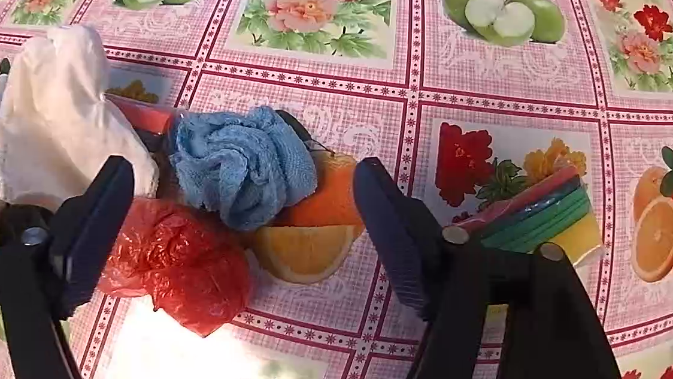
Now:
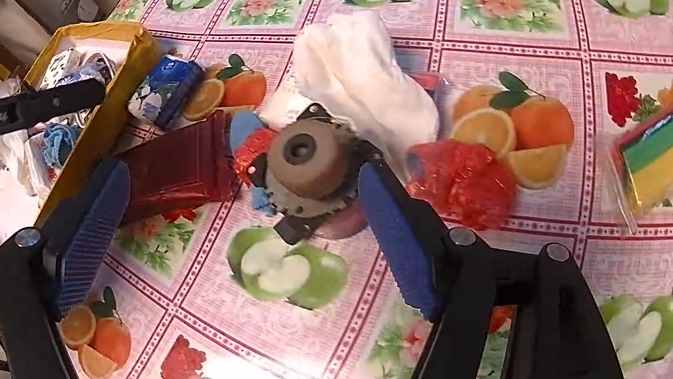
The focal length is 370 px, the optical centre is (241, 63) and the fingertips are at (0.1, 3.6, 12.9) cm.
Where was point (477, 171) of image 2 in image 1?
[188, 257]
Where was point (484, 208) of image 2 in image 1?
[193, 305]
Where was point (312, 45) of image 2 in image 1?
[25, 65]
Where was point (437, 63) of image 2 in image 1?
[191, 91]
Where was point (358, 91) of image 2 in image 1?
[56, 130]
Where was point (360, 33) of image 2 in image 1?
[65, 56]
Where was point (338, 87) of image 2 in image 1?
[42, 121]
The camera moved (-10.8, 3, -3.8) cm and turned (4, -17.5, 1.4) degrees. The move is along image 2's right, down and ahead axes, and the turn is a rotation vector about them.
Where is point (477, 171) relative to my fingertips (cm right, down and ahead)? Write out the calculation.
Match in image 1: (188, 257)
Lens distortion: too large to triangulate
Depth ~ 16.0 cm
Right of the camera ~ 12.4 cm
Down from the camera ~ 5.7 cm
From the fingertips = (right, down, depth) - fingertips = (12.4, 5.7, 16.0) - (0.1, 3.6, 12.9) = (12.3, 2.1, 3.1) cm
If I closed now, would that point be between the fingertips? no
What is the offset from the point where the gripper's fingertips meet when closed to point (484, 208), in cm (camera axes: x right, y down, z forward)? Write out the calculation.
Match in image 1: (193, 305)
Lens distortion: too large to triangulate
Depth ~ 14.9 cm
Right of the camera ~ 12.5 cm
Down from the camera ~ 7.4 cm
From the fingertips = (right, down, depth) - fingertips = (12.5, 7.4, 14.9) - (0.1, 3.6, 12.9) = (12.4, 3.8, 2.0) cm
If I closed now, would that point be between the fingertips? no
